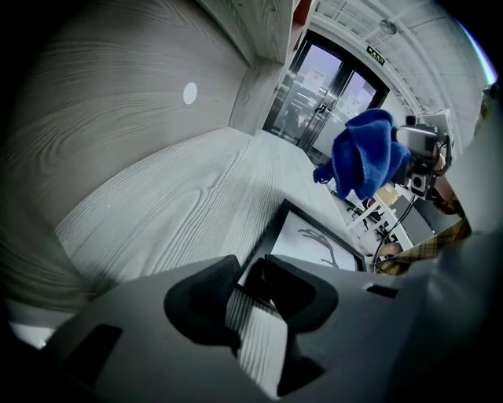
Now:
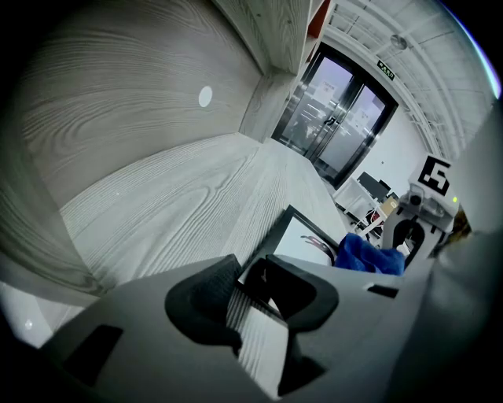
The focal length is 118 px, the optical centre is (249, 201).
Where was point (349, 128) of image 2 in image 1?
[341, 115]
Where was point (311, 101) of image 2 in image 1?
[301, 89]
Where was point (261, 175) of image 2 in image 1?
[254, 169]
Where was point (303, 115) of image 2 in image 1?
[294, 104]
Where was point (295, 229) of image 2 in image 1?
[292, 223]
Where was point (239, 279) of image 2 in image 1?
[239, 281]
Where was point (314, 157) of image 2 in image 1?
[307, 146]
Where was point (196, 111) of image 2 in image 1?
[181, 109]
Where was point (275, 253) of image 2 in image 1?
[273, 252]
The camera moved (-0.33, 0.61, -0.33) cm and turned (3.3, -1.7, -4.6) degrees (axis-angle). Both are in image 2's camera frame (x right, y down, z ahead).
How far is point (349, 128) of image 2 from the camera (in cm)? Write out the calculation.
Match in image 1: (341, 115)
Lens distortion: too large to triangulate
Estimated depth ~ 163.3 cm
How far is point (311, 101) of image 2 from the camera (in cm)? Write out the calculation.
Match in image 1: (301, 89)
Lens distortion: too large to triangulate
Estimated depth ~ 158.5 cm
